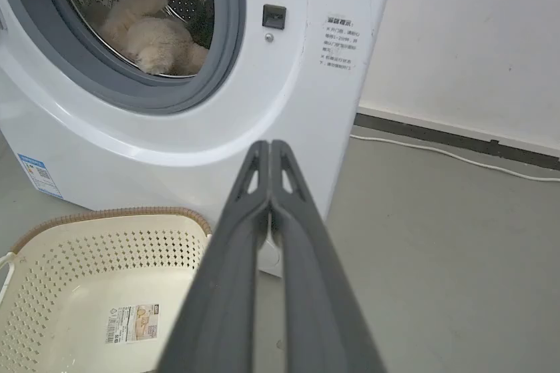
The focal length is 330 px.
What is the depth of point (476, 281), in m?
0.647
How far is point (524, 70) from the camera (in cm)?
73.4
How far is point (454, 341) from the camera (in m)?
0.568
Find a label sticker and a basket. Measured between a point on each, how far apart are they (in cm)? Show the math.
Label sticker: at (131, 323), depth ≈ 57.4 cm
Basket: at (101, 265), depth ≈ 61.6 cm
Gap across the image ≈ 11.5 cm
Depth gap = 61.6 - 57.4 = 4.2 cm
Total distance = √(gap across the image² + depth gap²) = √(11.5² + 4.2²) = 12.2 cm
